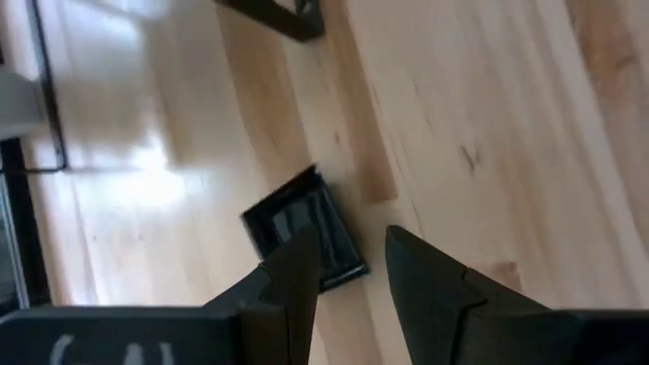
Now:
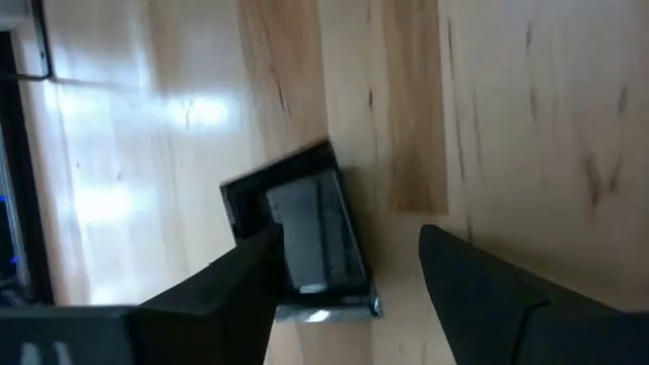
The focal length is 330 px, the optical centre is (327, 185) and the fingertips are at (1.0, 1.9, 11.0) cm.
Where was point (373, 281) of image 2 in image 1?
[362, 256]
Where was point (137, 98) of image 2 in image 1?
[156, 174]
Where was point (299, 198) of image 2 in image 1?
[300, 210]
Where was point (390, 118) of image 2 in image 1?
[351, 146]
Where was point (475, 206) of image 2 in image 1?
[413, 191]
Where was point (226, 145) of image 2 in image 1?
[237, 191]
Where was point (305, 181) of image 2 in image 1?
[301, 200]
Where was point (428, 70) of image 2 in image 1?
[367, 113]
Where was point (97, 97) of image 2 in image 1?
[116, 178]
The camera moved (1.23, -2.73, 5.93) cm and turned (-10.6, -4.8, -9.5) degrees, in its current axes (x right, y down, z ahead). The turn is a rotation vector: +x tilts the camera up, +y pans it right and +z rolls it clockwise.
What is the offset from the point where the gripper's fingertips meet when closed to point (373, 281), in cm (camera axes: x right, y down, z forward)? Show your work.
Same point in image 1: (362, 256)
Lens distortion: small
Without the rotation = (362, 256) rotated by (10.6, 4.8, 9.5) degrees = (382, 202)
Shift in y = 202 − 281 = -79 px
Pixels from centre = 202 − 185 = 17 px
Depth = (focal length × move down − pixels from centre × move ahead) ÷ shift = (330 × (-2.73) − 17 × 5.93) ÷ (-79) = (-900.9 − 100.81) ÷ (-79) = -1001.71 ÷ (-79) = 12.7 cm
Right of the camera = (x − centre x) × depth ÷ focal length = (373 − 327) × 12.7 ÷ 330 = 1.8 cm
Down from the camera = (y − centre y) × depth ÷ focal length = (281 − 185) × 12.7 ÷ 330 = 3.7 cm
From the fingertips = (right, down, depth) − fingertips = (1.8, 3.7, 12.7) − (1.0, 1.9, 11.0) = (0.8, 1.8, 1.7) cm
Between the fingers? no
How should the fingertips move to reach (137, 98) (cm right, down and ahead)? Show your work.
Same point in image 1: (156, 174)
Lens distortion: small
Without the rotation = (156, 174) rotated by (10.6, 4.8, 9.5) degrees = (194, 88)
Shift in x = 194 − 137 = 57 px
Pixels from centre = 194 − 327 = -133 px
Depth = (focal length × move right − pixels from centre × move ahead) ÷ shift = (330 × 1.23 − (-133) × 5.93) ÷ 57 = (405.9 − (-788.69)) ÷ 57 = 1194.59 ÷ 57 = 21.0 cm
Right of the camera ≈ -12.2 cm
Down from the camera ≈ -5.6 cm
From the fingertips = (right, down, depth) − fingertips = (-12.2, -5.6, 21.0) − (1.0, 1.9, 11.0) = (-13.2, -7.5, 10.0) cm
Between the fingers? no
